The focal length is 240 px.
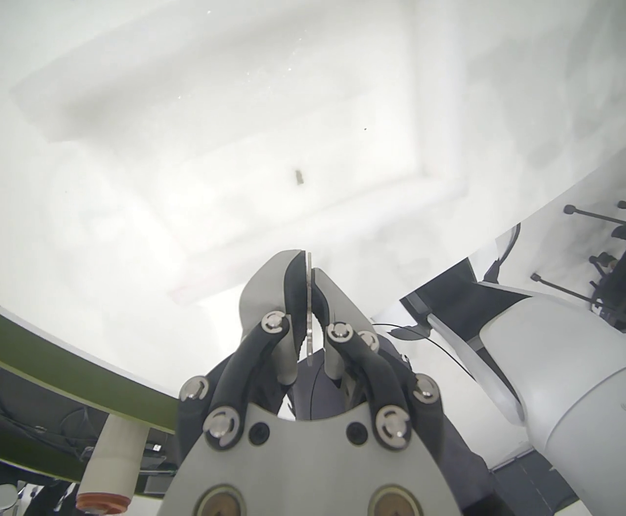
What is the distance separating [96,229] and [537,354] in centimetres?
59.6

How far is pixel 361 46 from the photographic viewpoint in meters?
0.150

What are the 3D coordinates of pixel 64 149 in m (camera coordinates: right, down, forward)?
(-0.173, -0.084, 0.150)

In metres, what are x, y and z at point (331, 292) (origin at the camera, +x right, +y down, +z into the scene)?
(0.010, 0.011, 0.110)

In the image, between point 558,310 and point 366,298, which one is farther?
point 558,310

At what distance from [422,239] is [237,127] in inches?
8.43

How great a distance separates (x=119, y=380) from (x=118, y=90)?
0.393 m

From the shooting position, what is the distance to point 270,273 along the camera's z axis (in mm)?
104

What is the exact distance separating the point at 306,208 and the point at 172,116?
115 millimetres

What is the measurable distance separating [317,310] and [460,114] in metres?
0.217

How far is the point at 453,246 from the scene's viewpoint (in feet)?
0.907

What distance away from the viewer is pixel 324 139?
0.574 ft

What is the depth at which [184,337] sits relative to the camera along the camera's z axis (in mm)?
264

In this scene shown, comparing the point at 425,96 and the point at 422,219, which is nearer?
the point at 425,96

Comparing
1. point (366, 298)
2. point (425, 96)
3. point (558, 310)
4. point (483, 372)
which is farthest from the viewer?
point (483, 372)

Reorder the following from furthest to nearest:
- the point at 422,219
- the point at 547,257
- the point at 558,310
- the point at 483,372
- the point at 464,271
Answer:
the point at 547,257, the point at 464,271, the point at 483,372, the point at 558,310, the point at 422,219

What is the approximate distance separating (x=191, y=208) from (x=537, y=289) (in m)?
2.277

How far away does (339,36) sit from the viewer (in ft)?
0.477

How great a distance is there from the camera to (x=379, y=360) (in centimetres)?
7.6

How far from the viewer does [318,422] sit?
0.060m

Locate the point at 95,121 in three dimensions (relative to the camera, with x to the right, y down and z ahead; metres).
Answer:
(-0.145, -0.100, 0.146)

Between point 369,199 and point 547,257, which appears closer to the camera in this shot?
point 369,199

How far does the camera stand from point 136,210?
0.589 feet
